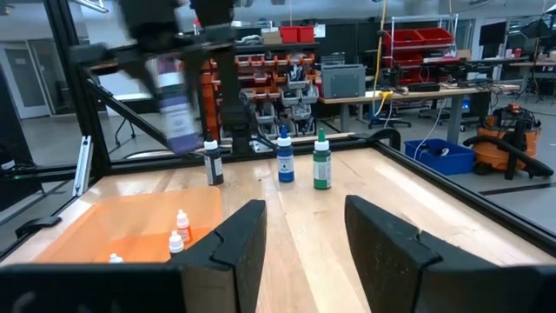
**Question:** distance camera the dark bottle at x=213, y=163
**Answer:** Approximately 589 millimetres

**Question:** which of the spot at pixel x=251, y=36 and the green bottle at x=321, y=161 does the camera see from farther away
**Answer:** The spot at pixel x=251, y=36

**Question:** Relative to the camera, is the tray at x=103, y=221 nearer than the blue bottle at x=285, y=156? Yes or no?
**Answer:** Yes

**Question:** What's the 3D distance the dark bottle at x=213, y=163 to the spot at pixel x=499, y=179?
**Answer:** Approximately 2623 millimetres

